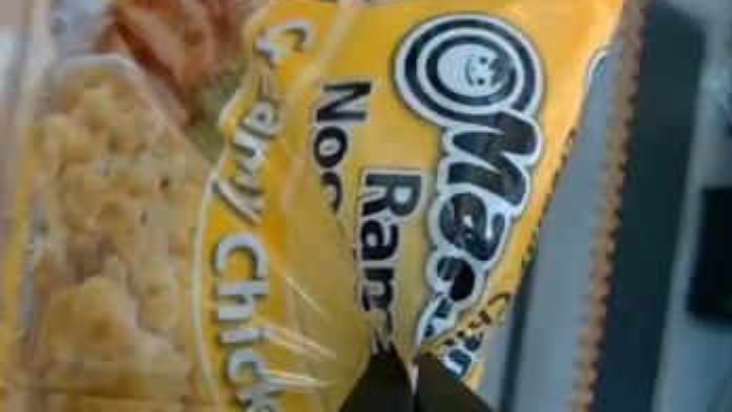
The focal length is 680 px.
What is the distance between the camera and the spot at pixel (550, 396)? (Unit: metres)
~1.710 m.

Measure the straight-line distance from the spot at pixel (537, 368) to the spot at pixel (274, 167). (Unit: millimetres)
~1671 mm.

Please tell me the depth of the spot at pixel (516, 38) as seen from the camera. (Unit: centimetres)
~11.9 cm.

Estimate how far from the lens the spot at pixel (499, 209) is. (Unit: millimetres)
~109 mm.

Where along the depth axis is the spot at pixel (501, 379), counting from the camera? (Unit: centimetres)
~159.2 cm.

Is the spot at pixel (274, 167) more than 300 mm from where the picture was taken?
No.

